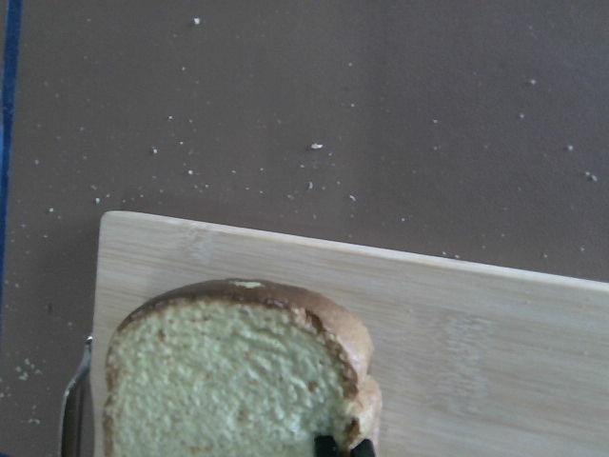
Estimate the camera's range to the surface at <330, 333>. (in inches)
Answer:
5.2 inches
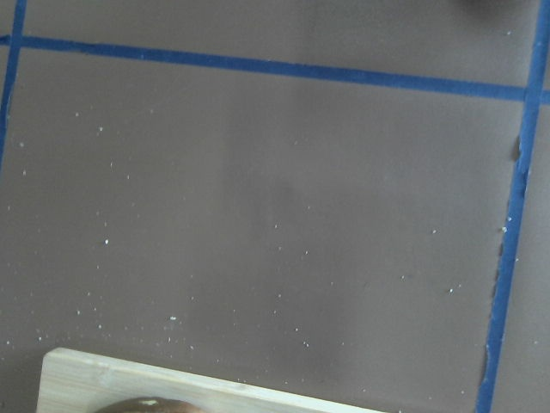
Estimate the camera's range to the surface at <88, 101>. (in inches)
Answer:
12.7 inches
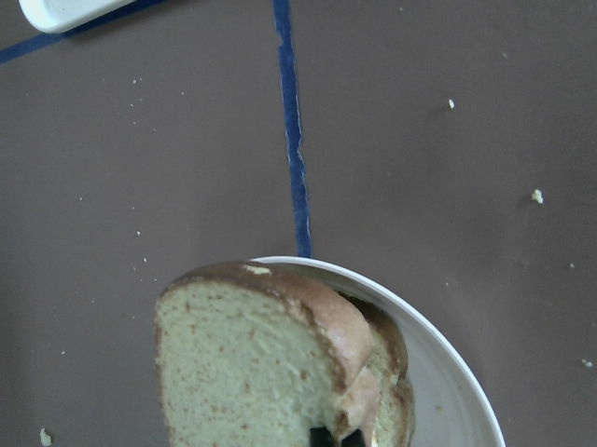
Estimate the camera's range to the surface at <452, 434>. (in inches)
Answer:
8.7 inches
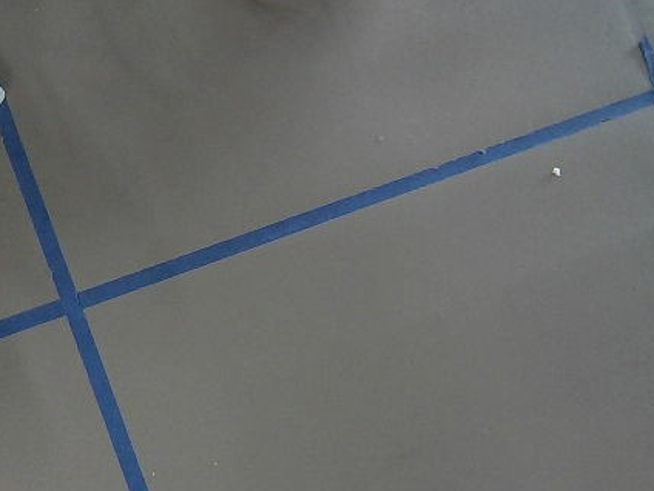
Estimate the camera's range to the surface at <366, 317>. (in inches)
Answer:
17.0 inches
